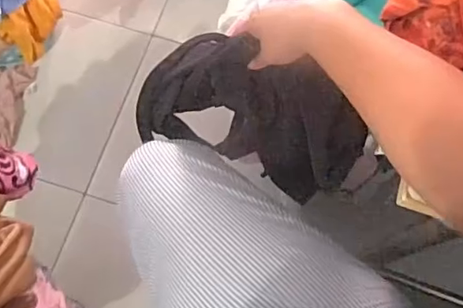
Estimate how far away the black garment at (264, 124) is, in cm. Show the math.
Edge pixels: (148, 74), (361, 156)
Actual size ≈ 28.0 cm
Size in the image = √((361 - 148)² + (156 - 74)²) = 228 px
Focal length ≈ 530 px
Depth = focal length × actual size / size in the image = 530 × 28.0 / 228 = 65.1 cm
